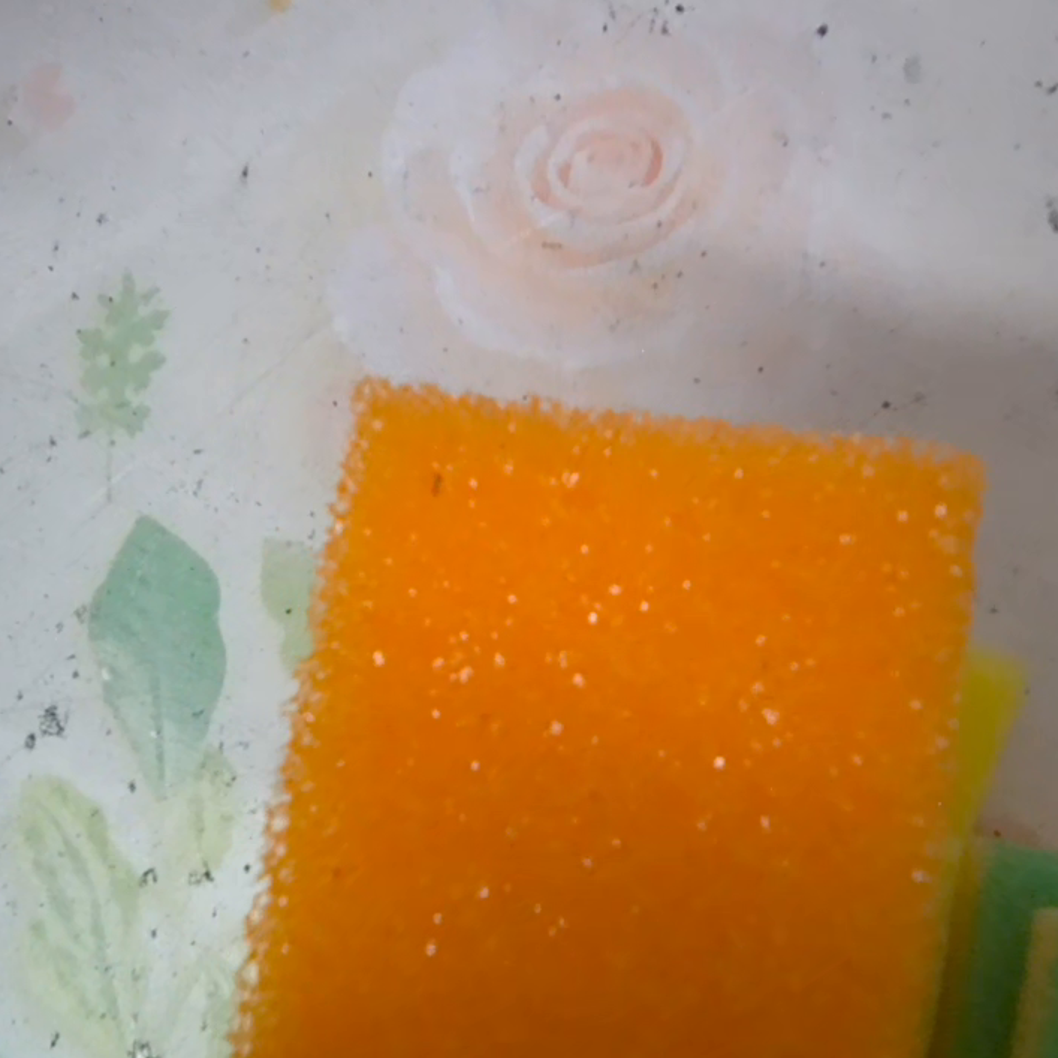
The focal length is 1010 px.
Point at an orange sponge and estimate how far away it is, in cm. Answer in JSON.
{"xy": [621, 867], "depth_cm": 10.3}
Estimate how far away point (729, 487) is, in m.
0.106
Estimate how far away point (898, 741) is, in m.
0.100
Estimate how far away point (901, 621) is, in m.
0.102
